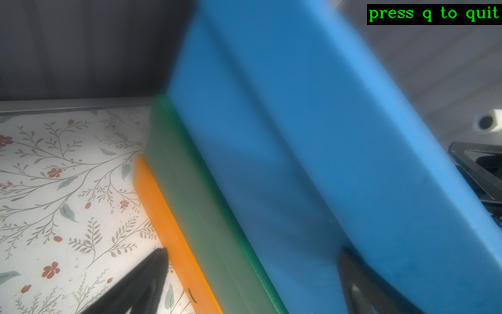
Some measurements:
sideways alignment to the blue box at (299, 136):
Right by 1.0 inches.
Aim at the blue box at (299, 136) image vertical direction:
Up.
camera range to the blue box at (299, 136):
3.6 inches.
